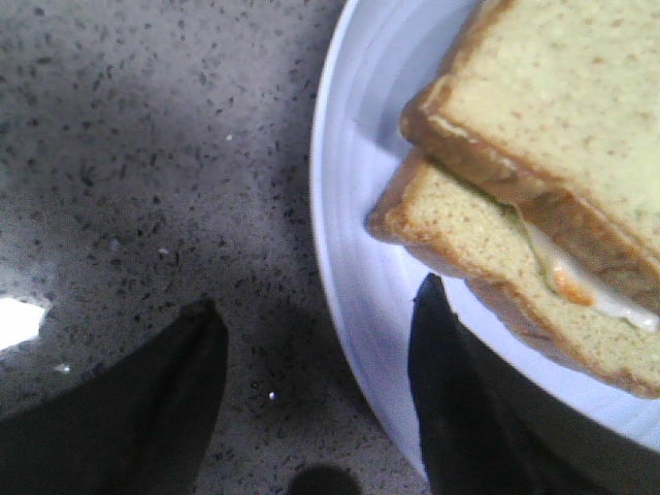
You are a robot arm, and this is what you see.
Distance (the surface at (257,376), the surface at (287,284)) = 1 inch
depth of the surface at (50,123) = 5 inches
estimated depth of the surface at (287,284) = 6 inches
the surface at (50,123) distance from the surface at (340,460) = 5 inches
